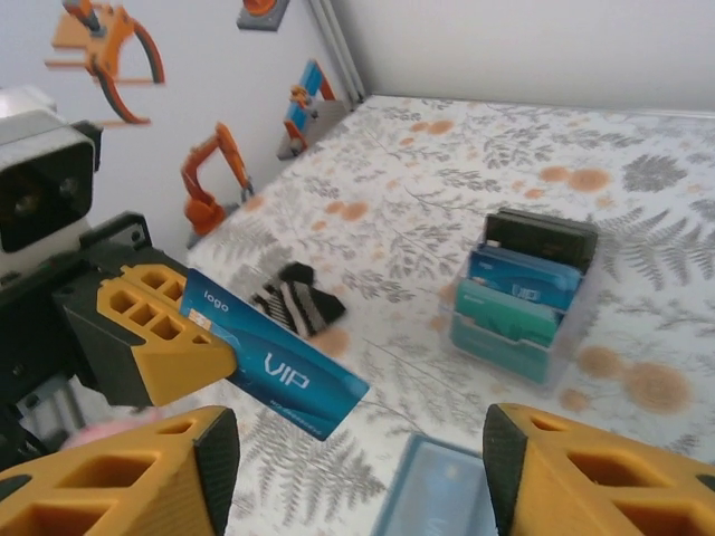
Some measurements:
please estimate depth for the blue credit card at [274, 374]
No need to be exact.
19 centimetres.
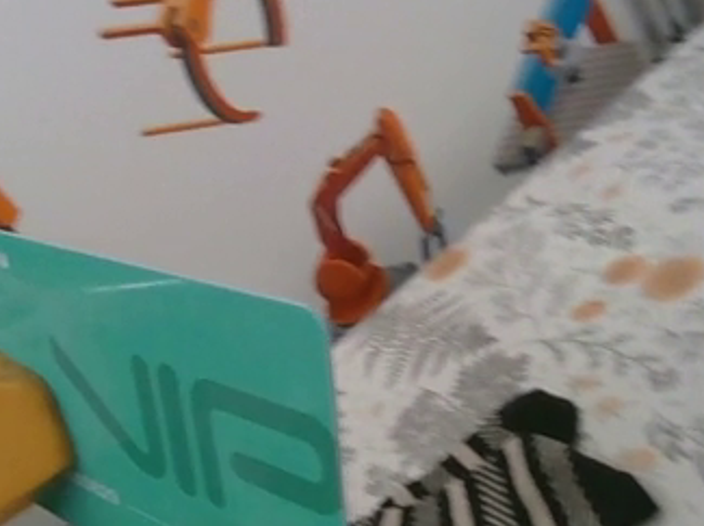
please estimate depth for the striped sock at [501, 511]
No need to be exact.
45 centimetres.
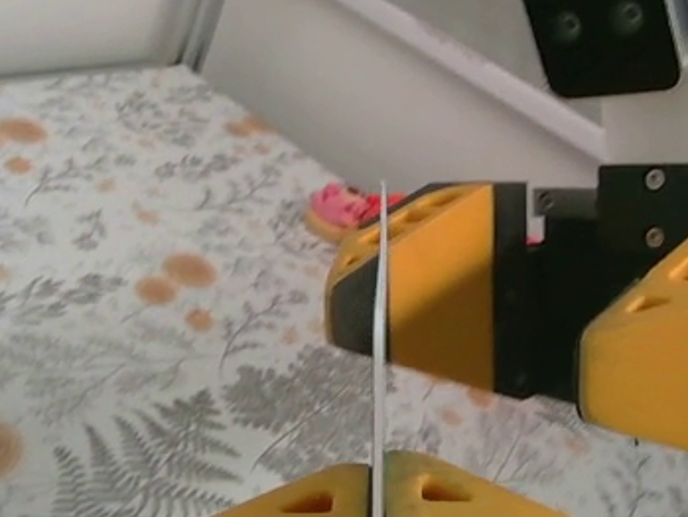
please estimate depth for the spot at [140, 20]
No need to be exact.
90 centimetres.
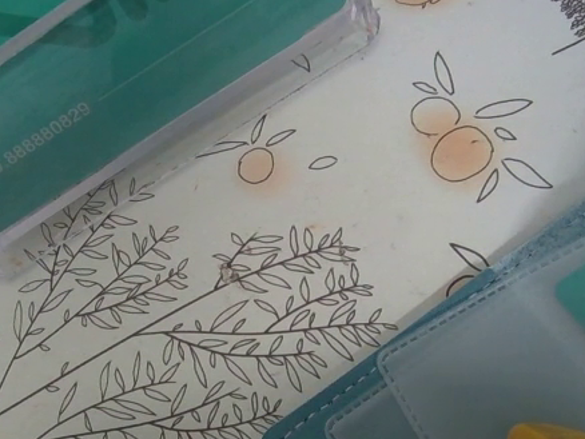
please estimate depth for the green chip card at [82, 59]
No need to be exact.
10 centimetres.
